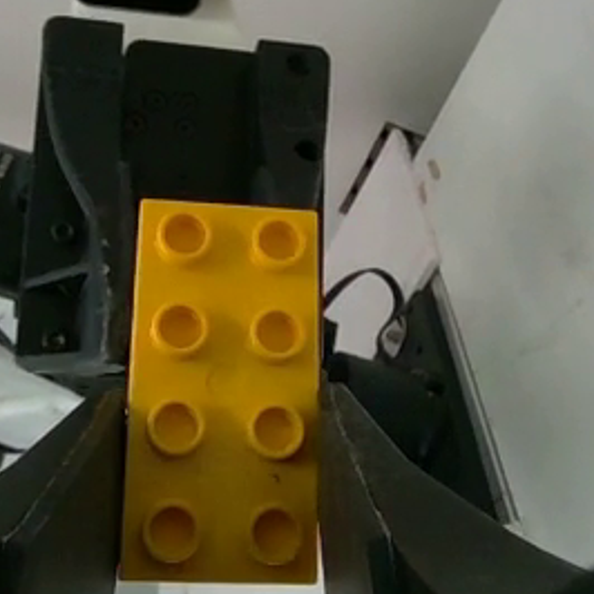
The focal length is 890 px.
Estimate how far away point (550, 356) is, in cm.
41.0
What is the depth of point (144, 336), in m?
0.143
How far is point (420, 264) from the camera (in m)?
0.580
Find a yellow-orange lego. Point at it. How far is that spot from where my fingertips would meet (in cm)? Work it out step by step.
Where the fingertips would meet: pixel (223, 404), depth ≈ 14.9 cm
Yellow-orange lego: pixel (222, 382), depth ≈ 14.1 cm
Forward = object depth − fingertip depth = 14.1 − 14.9 = -0.8 cm
Right of the fingertips ≈ 0.0 cm
Down from the fingertips ≈ -0.4 cm
Distance = √(forward² + right² + down²) = √((-0.8)² + 0.0² + (-0.4)²) = 0.9 cm
